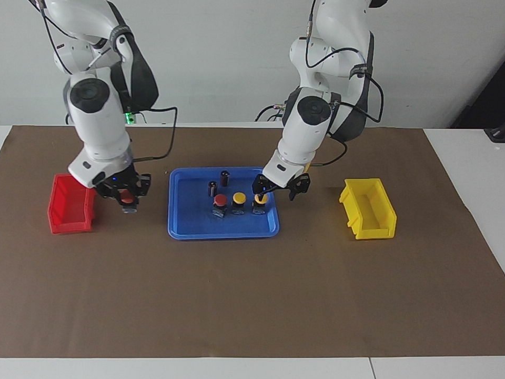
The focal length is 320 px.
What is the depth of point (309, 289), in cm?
88.4
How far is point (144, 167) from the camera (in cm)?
112.4
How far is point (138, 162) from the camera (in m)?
1.133
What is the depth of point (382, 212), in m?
0.993
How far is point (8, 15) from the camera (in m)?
1.481
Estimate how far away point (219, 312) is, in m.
0.844
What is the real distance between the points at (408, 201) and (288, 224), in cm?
41.9
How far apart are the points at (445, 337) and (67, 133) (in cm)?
133.2
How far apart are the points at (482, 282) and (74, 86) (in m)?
1.146
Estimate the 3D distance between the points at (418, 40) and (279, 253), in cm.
148.6
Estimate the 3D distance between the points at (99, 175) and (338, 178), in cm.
80.4
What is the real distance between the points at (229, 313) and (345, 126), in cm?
54.2
